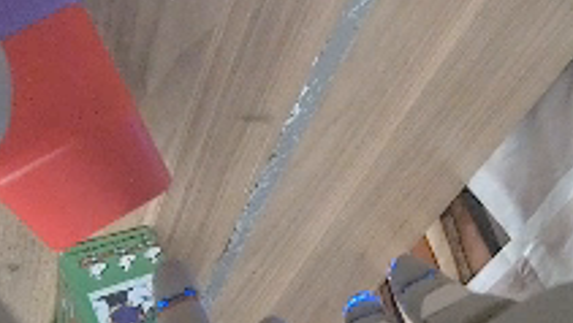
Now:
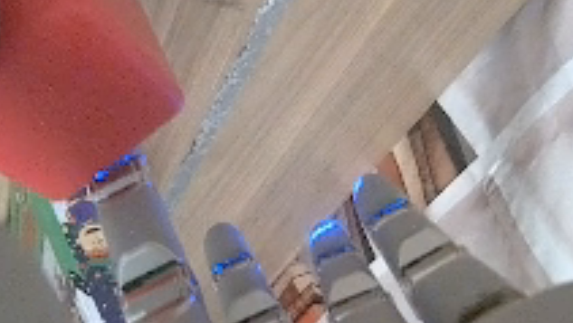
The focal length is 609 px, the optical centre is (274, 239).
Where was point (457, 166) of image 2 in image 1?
[491, 249]
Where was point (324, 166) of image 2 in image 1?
[358, 254]
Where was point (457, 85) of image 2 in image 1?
[485, 171]
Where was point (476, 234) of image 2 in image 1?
hidden
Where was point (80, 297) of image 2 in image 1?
out of view
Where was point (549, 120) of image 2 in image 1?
out of view
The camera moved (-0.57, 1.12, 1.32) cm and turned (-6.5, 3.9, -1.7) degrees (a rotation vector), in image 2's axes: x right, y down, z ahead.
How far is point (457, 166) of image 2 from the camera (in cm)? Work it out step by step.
Same point in image 1: (491, 249)
Lens distortion: small, but non-square pixels can throw off triangulation
Depth ≈ 56.3 cm
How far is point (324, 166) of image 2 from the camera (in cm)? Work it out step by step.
Same point in image 1: (358, 254)
Lens distortion: small, but non-square pixels can throw off triangulation
Depth ≈ 54.7 cm
